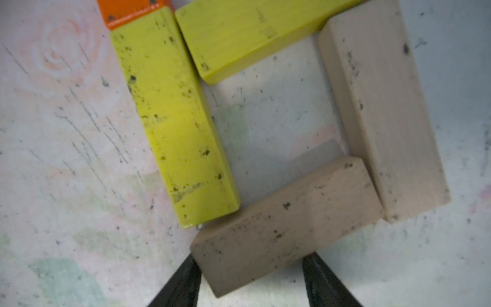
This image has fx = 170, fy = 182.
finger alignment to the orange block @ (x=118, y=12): left 2.3 inches, up 4.2 inches
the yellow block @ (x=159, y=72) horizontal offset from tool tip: left 1.6 inches
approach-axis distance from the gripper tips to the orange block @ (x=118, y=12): 1.2 inches
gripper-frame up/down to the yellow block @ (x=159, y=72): up 3.4 inches
